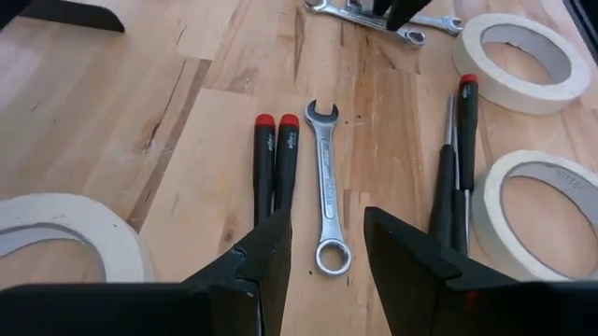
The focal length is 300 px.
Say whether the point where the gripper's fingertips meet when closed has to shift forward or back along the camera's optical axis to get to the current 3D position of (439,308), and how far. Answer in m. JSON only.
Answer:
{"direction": "back", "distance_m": 0.051}

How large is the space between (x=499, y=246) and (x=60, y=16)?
1.205ft

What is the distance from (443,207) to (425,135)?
0.211 feet

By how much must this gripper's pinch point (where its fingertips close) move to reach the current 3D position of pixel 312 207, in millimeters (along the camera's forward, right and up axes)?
(83, -3, -4)

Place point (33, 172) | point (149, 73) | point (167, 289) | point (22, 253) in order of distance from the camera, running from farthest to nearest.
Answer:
point (149, 73), point (33, 172), point (22, 253), point (167, 289)

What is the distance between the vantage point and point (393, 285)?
0.264 ft

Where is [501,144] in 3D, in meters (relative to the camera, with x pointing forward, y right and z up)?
(0.235, 0.156, 0.021)

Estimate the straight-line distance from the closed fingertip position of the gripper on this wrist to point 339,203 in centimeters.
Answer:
8.8

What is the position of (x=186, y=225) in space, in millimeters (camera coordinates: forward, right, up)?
(178, -68, -32)

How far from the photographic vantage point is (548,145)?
0.24 metres

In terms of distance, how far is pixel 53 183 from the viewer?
0.18 metres

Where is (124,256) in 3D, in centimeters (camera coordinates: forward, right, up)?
(14.9, -8.8, -4.2)

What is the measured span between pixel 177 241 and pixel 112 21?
0.652ft

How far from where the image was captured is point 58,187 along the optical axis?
7.12 inches

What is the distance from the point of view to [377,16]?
29.5cm

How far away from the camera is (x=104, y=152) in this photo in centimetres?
19.6

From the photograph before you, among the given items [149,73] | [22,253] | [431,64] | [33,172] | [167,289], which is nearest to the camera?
[167,289]

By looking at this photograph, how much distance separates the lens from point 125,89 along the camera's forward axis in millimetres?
224

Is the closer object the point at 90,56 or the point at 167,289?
the point at 167,289

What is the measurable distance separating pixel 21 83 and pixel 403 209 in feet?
0.93

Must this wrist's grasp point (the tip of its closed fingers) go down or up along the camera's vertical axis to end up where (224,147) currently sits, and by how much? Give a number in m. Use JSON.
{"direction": "up", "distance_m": 0.035}

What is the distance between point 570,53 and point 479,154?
15.1cm

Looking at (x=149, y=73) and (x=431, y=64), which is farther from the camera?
(x=431, y=64)

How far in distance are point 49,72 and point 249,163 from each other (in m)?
0.17

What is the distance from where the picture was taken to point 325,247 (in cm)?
17.8

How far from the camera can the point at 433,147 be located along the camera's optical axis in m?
0.23

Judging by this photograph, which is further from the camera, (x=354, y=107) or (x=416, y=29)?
(x=416, y=29)
